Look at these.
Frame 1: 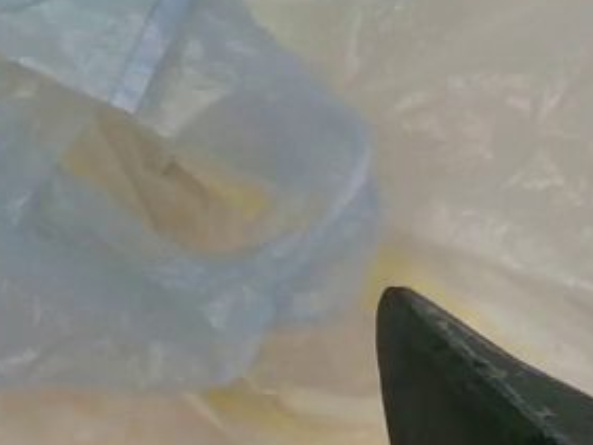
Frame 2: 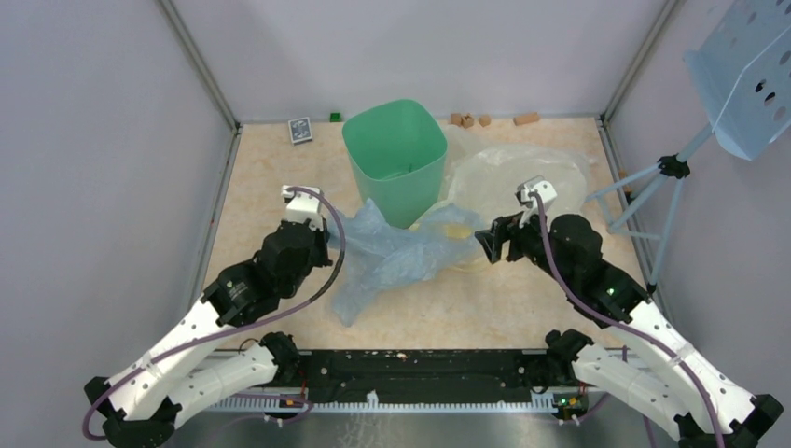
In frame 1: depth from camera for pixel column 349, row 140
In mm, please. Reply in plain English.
It's about 241 mm away.
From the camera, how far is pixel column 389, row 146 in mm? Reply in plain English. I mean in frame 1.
It's 272 mm away.
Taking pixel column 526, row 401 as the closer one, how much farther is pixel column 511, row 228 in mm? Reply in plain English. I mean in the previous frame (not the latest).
Close to 151 mm.
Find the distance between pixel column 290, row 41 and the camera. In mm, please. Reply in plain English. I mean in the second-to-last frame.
Pixel column 290, row 41 sits about 295 mm away.
